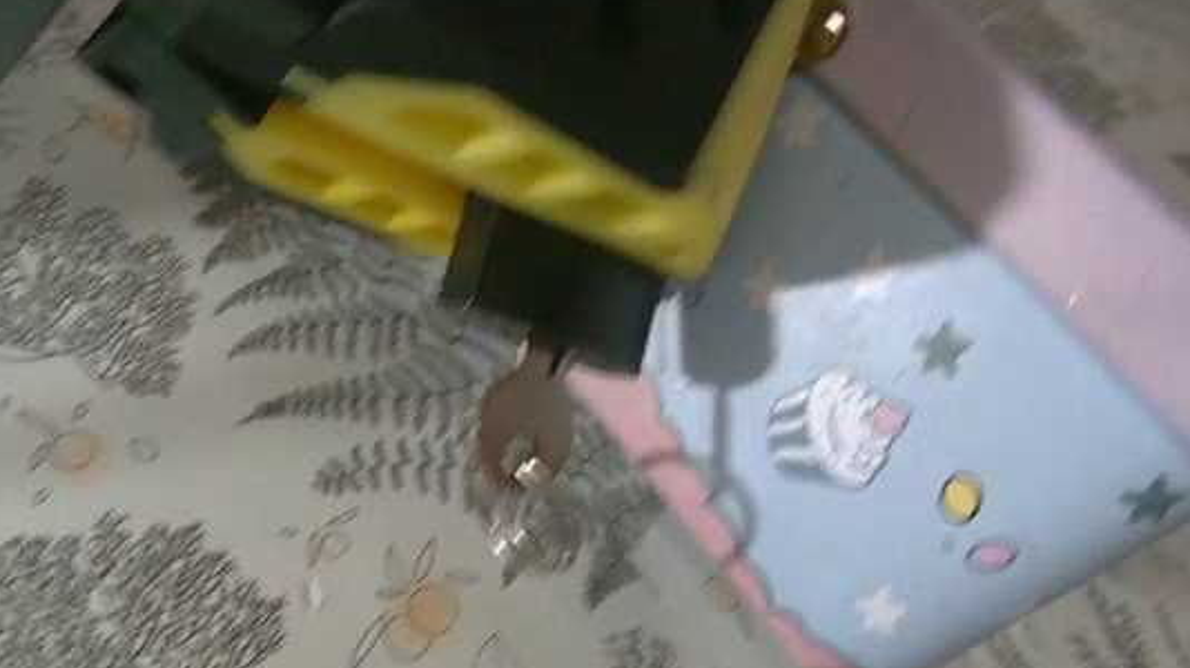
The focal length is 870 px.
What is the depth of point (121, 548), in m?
0.172
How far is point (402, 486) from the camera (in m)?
0.193
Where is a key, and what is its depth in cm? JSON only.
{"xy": [522, 424], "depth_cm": 11.0}
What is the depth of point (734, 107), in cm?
8.9
